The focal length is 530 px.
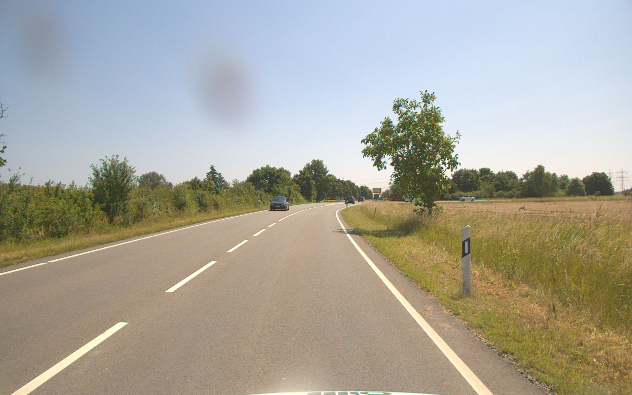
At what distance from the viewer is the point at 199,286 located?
8825 mm

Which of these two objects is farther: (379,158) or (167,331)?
(379,158)

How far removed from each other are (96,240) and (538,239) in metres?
13.5

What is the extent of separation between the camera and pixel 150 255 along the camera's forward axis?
13.2 metres

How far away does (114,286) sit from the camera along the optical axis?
877cm

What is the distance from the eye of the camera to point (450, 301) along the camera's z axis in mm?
7681

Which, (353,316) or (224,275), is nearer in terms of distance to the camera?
(353,316)

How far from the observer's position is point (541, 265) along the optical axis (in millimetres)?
9999

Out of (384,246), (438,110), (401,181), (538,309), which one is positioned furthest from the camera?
(401,181)

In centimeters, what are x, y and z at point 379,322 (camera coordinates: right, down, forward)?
(72, 150, 651)

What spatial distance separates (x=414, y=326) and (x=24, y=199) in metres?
16.4

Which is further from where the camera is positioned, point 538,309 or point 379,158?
point 379,158

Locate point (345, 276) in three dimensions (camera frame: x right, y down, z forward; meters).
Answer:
(0.46, 1.50, 10.22)

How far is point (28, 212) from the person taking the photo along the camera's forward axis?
17.4 meters

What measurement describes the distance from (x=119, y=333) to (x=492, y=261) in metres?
8.55

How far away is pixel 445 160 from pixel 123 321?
1916cm

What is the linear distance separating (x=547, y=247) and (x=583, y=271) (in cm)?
270

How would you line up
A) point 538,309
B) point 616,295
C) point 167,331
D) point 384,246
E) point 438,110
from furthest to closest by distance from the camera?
point 438,110
point 384,246
point 538,309
point 616,295
point 167,331

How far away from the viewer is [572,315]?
705 cm

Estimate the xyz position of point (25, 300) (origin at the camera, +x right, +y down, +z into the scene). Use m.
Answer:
(-4.20, 1.44, 7.54)

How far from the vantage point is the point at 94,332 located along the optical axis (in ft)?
19.4

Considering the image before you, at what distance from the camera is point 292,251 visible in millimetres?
14716

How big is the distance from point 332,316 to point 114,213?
65.6ft
